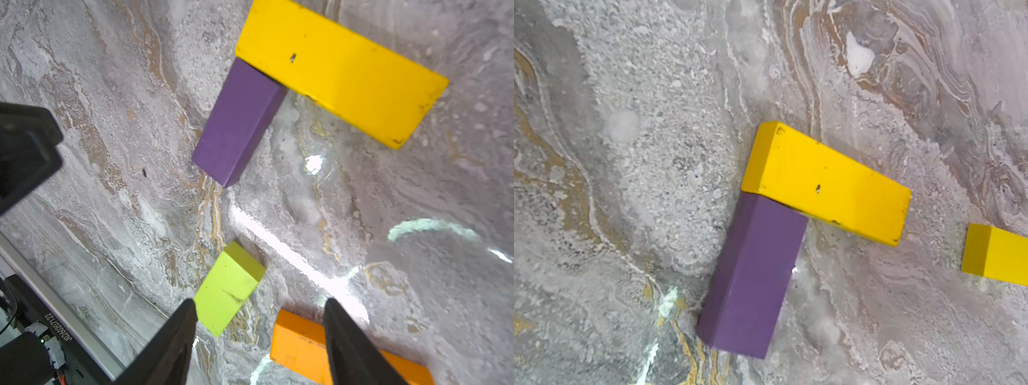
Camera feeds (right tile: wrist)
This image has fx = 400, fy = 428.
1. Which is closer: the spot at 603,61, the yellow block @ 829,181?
The spot at 603,61
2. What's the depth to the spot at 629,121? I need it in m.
0.145 metres
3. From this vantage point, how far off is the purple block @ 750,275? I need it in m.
0.162 metres
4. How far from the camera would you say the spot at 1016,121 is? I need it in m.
0.297 metres
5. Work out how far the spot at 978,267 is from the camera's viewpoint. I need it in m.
0.261 metres
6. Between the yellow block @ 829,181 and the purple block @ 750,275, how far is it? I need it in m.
0.054 metres
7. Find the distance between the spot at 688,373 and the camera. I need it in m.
0.165 metres
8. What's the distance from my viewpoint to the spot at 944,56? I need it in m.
0.249 metres
